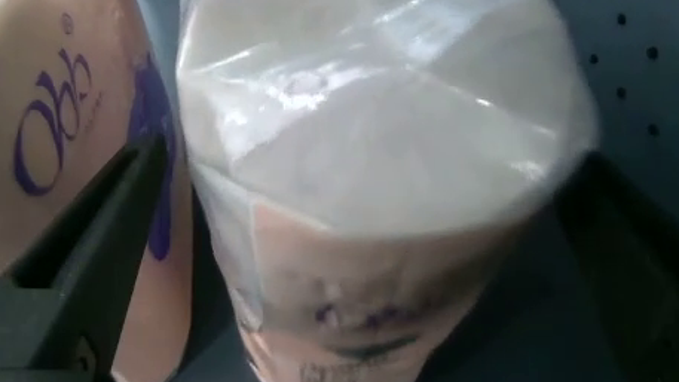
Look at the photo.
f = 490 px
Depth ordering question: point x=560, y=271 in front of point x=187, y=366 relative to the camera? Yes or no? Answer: no
